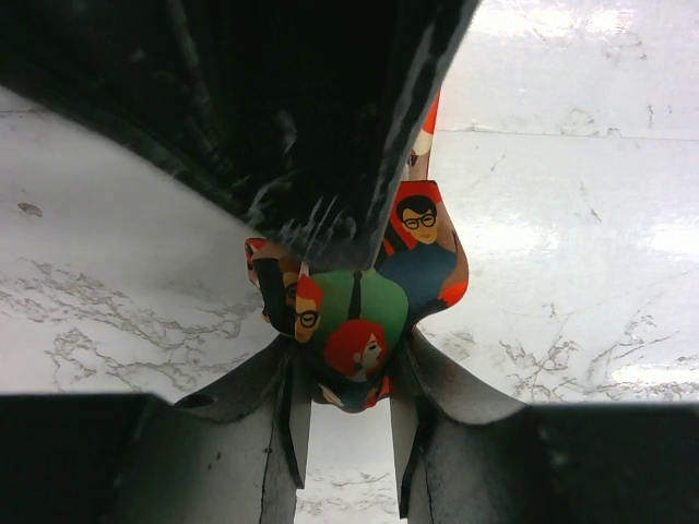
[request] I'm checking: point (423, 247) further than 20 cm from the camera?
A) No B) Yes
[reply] A) No
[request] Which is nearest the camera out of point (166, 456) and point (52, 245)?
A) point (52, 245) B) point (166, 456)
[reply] B) point (166, 456)
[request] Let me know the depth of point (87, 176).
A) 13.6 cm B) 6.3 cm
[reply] A) 13.6 cm
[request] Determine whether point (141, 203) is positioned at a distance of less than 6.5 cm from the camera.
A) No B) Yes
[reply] A) No
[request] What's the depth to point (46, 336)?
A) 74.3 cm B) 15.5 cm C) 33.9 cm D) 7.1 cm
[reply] B) 15.5 cm
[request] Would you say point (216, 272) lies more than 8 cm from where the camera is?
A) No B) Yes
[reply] B) Yes
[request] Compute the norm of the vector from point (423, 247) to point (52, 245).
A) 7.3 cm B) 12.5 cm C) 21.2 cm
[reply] B) 12.5 cm
